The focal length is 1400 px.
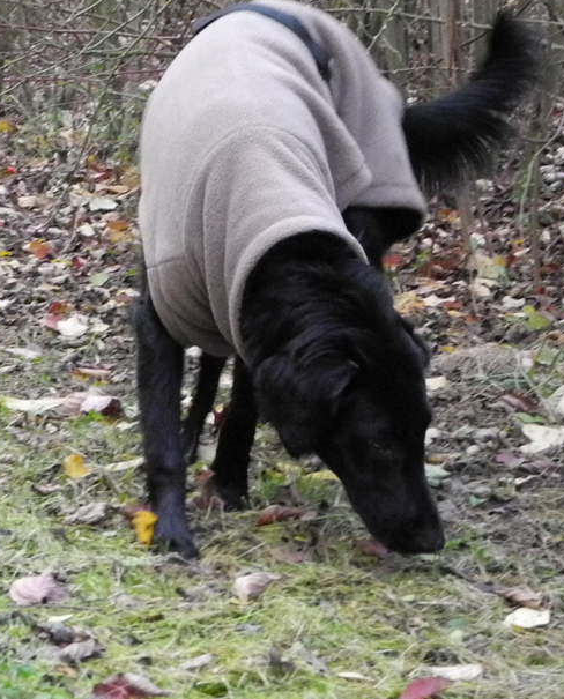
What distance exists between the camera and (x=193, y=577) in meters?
3.74

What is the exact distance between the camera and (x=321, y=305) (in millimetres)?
3781

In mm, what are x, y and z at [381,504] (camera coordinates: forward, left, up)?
(3866, -276, -427)

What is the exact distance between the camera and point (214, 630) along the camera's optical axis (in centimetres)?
336

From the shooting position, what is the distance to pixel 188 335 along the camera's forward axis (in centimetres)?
418

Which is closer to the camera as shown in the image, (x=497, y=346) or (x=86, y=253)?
(x=497, y=346)

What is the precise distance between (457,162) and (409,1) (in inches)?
81.4

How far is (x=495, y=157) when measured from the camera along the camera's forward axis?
527 centimetres

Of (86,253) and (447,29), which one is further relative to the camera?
(86,253)

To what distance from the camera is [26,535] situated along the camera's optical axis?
382cm

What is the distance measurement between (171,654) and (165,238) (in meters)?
1.30

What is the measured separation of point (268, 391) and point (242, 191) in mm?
550

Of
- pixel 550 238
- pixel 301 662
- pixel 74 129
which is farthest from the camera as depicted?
pixel 74 129

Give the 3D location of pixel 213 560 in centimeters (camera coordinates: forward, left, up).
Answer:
(388, 19, -59)

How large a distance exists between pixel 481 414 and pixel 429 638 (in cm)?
190

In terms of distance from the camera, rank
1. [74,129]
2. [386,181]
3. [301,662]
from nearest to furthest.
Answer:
[301,662]
[386,181]
[74,129]

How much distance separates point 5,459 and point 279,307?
1271 millimetres

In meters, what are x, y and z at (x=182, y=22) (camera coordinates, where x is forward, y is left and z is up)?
(7.05, 0.51, 1.66)

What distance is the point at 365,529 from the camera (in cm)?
411

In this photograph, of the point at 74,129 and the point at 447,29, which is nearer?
the point at 447,29

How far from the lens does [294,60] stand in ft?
14.1

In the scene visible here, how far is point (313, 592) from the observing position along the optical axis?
12.0ft

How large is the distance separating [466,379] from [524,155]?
5.21 feet
